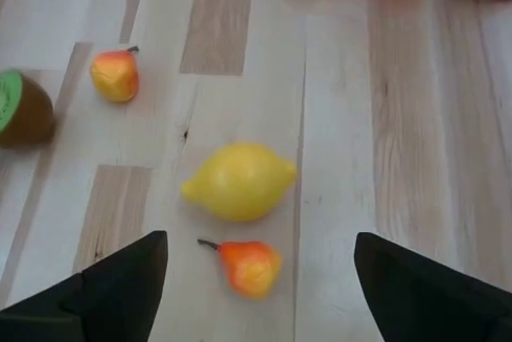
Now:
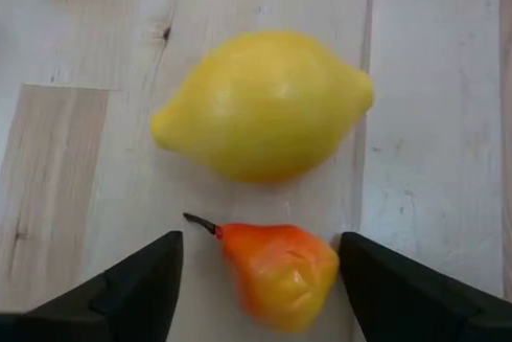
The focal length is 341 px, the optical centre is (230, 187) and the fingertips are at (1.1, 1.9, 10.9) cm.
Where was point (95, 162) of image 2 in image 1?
[144, 210]
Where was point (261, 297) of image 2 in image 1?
[240, 277]
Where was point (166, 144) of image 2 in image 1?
[189, 200]
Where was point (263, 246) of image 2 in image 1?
[241, 252]
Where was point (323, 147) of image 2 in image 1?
[270, 202]
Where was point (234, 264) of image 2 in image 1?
[226, 263]
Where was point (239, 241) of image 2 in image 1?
[229, 251]
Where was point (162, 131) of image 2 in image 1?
[187, 194]
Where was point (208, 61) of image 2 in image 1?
[214, 158]
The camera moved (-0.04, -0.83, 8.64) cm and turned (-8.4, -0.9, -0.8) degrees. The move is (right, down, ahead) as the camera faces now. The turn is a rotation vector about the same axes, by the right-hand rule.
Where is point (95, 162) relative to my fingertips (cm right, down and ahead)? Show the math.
Match in image 1: (144, 210)
Lens distortion: small
Corrected for the turn = (144, 210) rotated by (8.4, 0.9, 0.8) degrees = (150, 159)
Shift in x = 150 - 95 = 55 px
Pixels from centre = 150 - 230 = -80 px
Depth = (focal length * move right - pixels from centre * move ahead) / shift = (341 * (-0.04) - (-80) * 8.64) / 55 = (-13.64 - (-691.2)) / 55 = 677.56 / 55 = 12.3 cm
Right of the camera = (x - centre x) * depth / focal length = (95 - 230) * 12.3 / 341 = -4.9 cm
Down from the camera = (y - centre y) * depth / focal length = (162 - 187) * 12.3 / 341 = -0.9 cm
From the fingertips = (right, down, depth) - fingertips = (-4.9, -0.9, 12.3) - (1.1, 1.9, 10.9) = (-6.0, -2.8, 1.4) cm
If I closed now, would that point be between the fingertips? no
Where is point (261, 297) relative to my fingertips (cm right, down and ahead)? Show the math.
Match in image 1: (240, 277)
Lens distortion: small
Corrected for the turn = (240, 277) rotated by (8.4, 0.9, 0.8) degrees = (244, 225)
Shift in y = 225 - 297 = -72 px
Pixels from centre = 225 - 187 = 38 px
Depth = (focal length * move down - pixels from centre * move ahead) / shift = (341 * (-0.83) - 38 * 8.64) / (-72) = (-283.03 - 328.32) / (-72) = -611.35 / (-72) = 8.5 cm
Right of the camera = (x - centre x) * depth / focal length = (261 - 230) * 8.5 / 341 = 0.8 cm
Down from the camera = (y - centre y) * depth / focal length = (297 - 187) * 8.5 / 341 = 2.7 cm
From the fingertips = (right, down, depth) - fingertips = (0.8, 2.7, 8.5) - (1.1, 1.9, 10.9) = (-0.3, 0.8, -2.4) cm
If I closed now, would that point be between the fingertips? maybe
